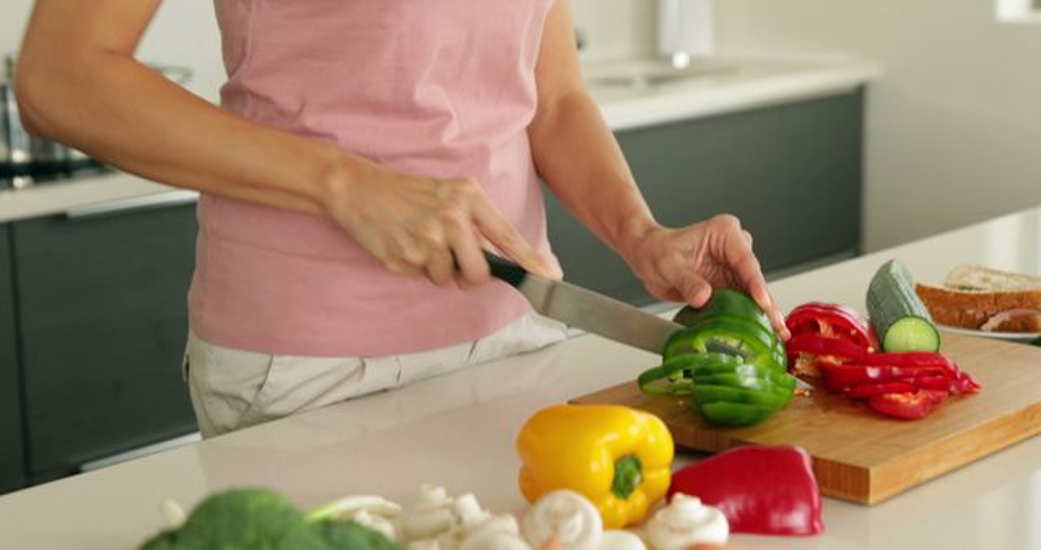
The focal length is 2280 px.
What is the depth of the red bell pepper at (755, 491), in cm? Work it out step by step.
Opposite edges: (669, 491), (819, 491)
Real size ~ 8.8 cm
Apparent size = 819 - 669 = 150 px
Distance from the camera = focal length * real size / apparent size = 2280 * 8.8 / 150 = 133.8 cm
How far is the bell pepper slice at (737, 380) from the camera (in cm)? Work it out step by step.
Opposite edges: (690, 379), (799, 381)
Real size ~ 6.9 cm
Apparent size = sqrt((799 - 690)**2 + (381 - 379)**2) = 109 px
Distance from the camera = focal length * real size / apparent size = 2280 * 6.9 / 109 = 144.3 cm
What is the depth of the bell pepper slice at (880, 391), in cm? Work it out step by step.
Opposite edges: (843, 394), (916, 386)
Real size ~ 4.8 cm
Apparent size = sqrt((916 - 843)**2 + (394 - 386)**2) = 73 px
Distance from the camera = focal length * real size / apparent size = 2280 * 4.8 / 73 = 149.9 cm
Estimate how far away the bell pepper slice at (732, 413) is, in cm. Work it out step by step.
Opposite edges: (696, 409), (775, 414)
Real size ~ 5.1 cm
Apparent size = sqrt((775 - 696)**2 + (414 - 409)**2) = 79 px
Distance from the camera = focal length * real size / apparent size = 2280 * 5.1 / 79 = 147.2 cm
